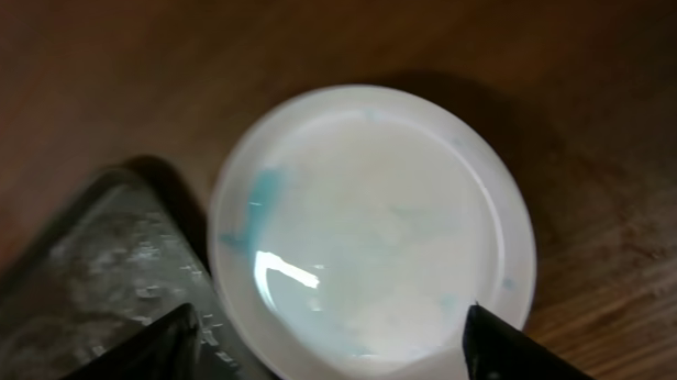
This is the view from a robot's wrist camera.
How far from the camera would you say the spot at (64, 365) is (inches)?
Answer: Roughly 12.3in.
How far is the spot at (148, 339) located from the spot at (324, 335) (inches)?
Answer: Roughly 7.0in.
how far is it the spot at (64, 365) to the spot at (182, 154)
Use inches.
Answer: Roughly 9.2in.
I want to know how far the spot at (436, 177) is from the camera. Use inches.
Answer: Roughly 8.2in.
Work out how far the spot at (12, 116) is from the camera's viewpoint. Use inches.
Answer: Roughly 12.1in.
